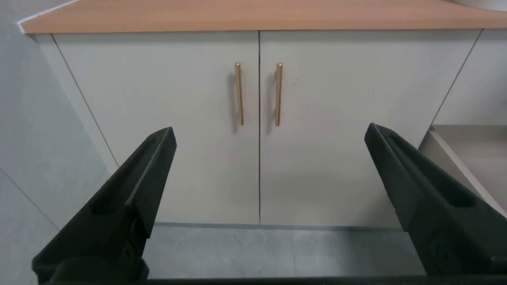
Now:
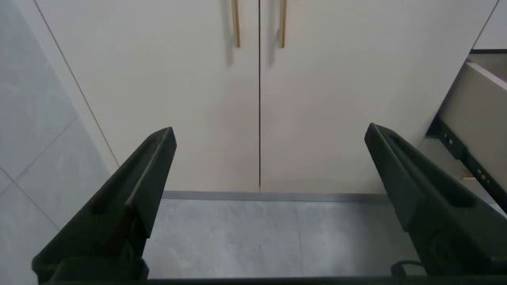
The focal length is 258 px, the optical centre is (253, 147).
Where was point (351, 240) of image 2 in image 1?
[339, 266]
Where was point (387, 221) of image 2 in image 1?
[372, 248]
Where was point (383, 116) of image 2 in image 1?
[364, 170]
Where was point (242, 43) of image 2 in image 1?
[245, 120]
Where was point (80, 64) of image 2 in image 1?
[110, 131]
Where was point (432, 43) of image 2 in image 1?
[400, 120]
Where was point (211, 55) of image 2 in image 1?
[219, 126]
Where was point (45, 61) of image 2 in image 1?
[81, 129]
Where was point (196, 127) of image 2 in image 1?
[205, 177]
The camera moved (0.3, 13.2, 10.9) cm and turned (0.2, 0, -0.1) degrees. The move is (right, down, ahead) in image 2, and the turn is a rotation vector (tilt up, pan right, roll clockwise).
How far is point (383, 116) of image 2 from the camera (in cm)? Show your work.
Match in image 1: (364, 170)
Lens distortion: small
Corrected for the turn = (364, 170) rotated by (-0.2, 0, 0.1) degrees = (364, 171)
Shift in y = 171 − 116 = 55 px
Pixels from centre = 171 − 147 = 24 px
Depth = (focal length × move down − pixels from centre × move ahead) ÷ shift = (258 × 13.2 − 24 × 10.9) ÷ 55 = (3405.6 − 261.6) ÷ 55 = 3144 ÷ 55 = 57.2 cm
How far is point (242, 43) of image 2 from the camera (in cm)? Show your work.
Match in image 1: (245, 120)
Lens distortion: small
Corrected for the turn = (245, 120) rotated by (-0.2, 0, 0.1) degrees = (245, 121)
Shift in y = 121 − 43 = 78 px
Pixels from centre = 121 − 147 = -26 px
Depth = (focal length × move down − pixels from centre × move ahead) ÷ shift = (258 × 13.2 − (-26) × 10.9) ÷ 78 = (3405.6 − (-283.4)) ÷ 78 = 3689 ÷ 78 = 47.3 cm
